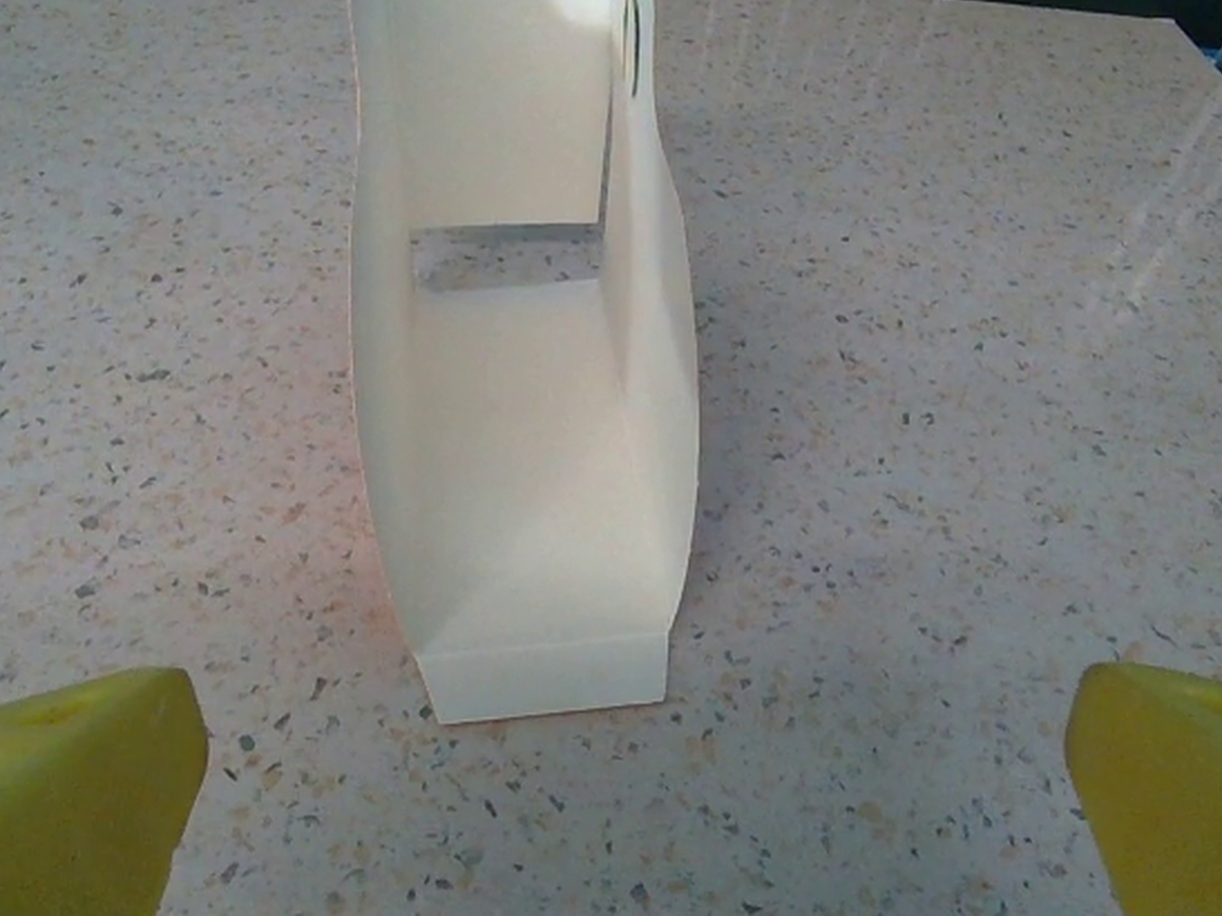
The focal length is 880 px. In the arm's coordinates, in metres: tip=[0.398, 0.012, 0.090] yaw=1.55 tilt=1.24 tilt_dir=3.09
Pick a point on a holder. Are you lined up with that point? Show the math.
Holder: at (530, 405)
Spot straight below the gripper: (583, 914)
Gap right in the picture ≈ -0.018 m
Gap up in the picture ≈ 0.115 m
Picture right, in the arm's axes = (cos(yaw), sin(yaw)) = (cos(1.55), sin(1.55)) = (0.021, 1.000)
Picture up, in the arm's axes = (-sin(yaw), cos(yaw)) = (-1.000, 0.021)
Move = gap right * picture right + gap up * picture up = -0.018 * (0.021, 1.000) + 0.115 * (-1.000, 0.021) = (-0.115, -0.016) m
Goal = tip + move = (0.398, 0.012) + (-0.115, -0.016) = (0.283, -0.004) m
Length of the move = sqrt((-0.115)^2 + (-0.016)^2) = 0.116 m
Lined up (within 0.02 m)? 0.116 >= 0.02, so no
